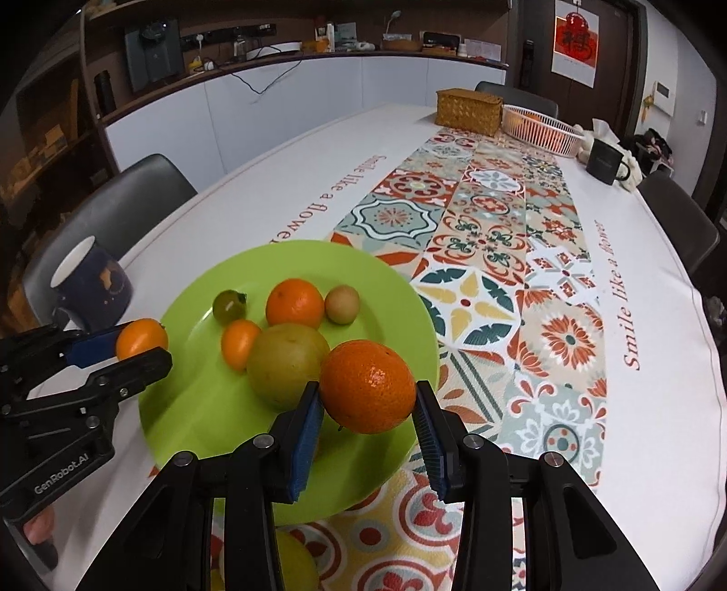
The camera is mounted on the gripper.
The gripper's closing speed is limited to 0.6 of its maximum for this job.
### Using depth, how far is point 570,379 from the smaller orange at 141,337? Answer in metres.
0.285

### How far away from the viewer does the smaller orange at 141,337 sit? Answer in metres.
0.118

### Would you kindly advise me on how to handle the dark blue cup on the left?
Please grip it gently and keep it upright, in case there is any liquid inside.

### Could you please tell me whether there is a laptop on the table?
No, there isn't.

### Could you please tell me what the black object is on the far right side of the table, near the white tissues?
It is a black mug.

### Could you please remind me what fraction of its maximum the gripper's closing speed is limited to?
The closing speed is limited to 0.6 of its maximum.

